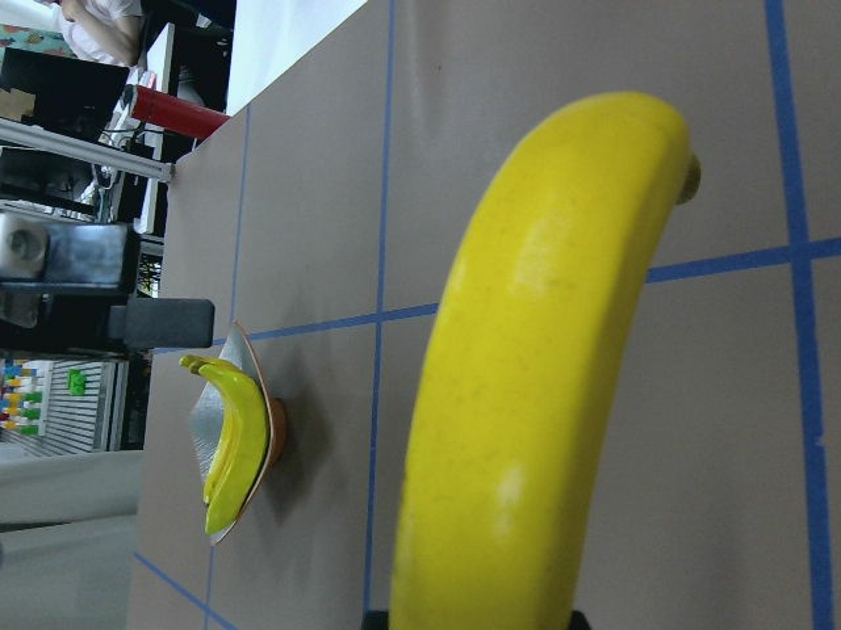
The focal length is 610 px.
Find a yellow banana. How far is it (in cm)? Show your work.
Location: (547, 276)
Opposite edges: (431, 336), (614, 389)
Apparent size = √((614 - 431)² + (389 - 336)²) = 191 px
True size ≈ 3.1 cm
Distance = focal length · true size / apparent size = 610 · 3.1 / 191 = 9.9 cm
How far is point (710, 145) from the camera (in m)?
0.383
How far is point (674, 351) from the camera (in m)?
0.384
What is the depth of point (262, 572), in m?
0.772
